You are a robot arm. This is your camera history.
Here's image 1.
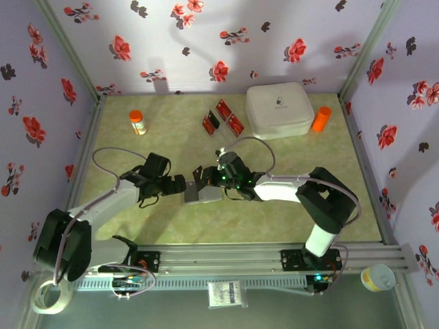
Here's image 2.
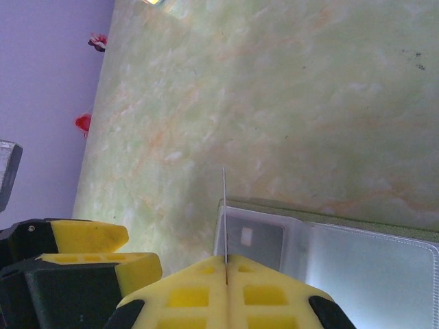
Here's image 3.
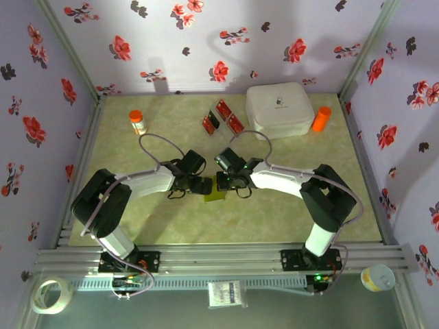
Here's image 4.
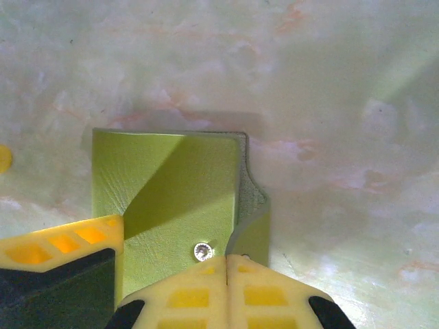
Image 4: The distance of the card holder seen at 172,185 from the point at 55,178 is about 86 millimeters.
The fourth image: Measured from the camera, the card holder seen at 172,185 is 116 millimeters away.
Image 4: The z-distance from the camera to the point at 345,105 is 112 millimeters.
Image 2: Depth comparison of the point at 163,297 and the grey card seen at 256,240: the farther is the grey card seen at 256,240.
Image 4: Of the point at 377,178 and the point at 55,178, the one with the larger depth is the point at 55,178.
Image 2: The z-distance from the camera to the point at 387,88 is 138 millimeters.
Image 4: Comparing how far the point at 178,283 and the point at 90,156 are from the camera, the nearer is the point at 178,283.
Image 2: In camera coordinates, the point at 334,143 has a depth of 154 millimeters.
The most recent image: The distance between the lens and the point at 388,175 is 109 millimeters.
